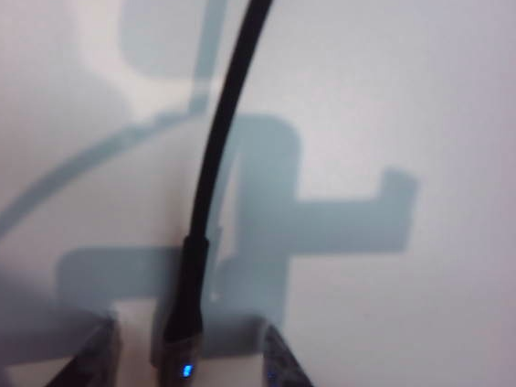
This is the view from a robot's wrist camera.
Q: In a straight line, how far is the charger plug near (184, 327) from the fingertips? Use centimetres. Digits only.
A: 0.3
